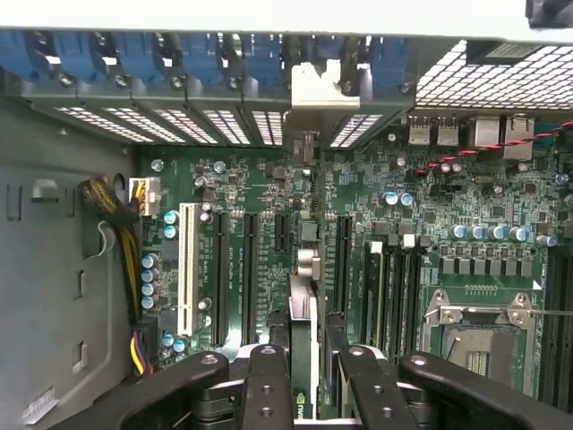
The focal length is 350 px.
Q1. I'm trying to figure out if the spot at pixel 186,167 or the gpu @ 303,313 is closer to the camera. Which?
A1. gpu @ 303,313

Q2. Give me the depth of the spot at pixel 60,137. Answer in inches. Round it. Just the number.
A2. 6

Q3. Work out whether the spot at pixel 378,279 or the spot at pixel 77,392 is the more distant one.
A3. spot at pixel 378,279

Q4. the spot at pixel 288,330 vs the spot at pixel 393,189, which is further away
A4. spot at pixel 393,189

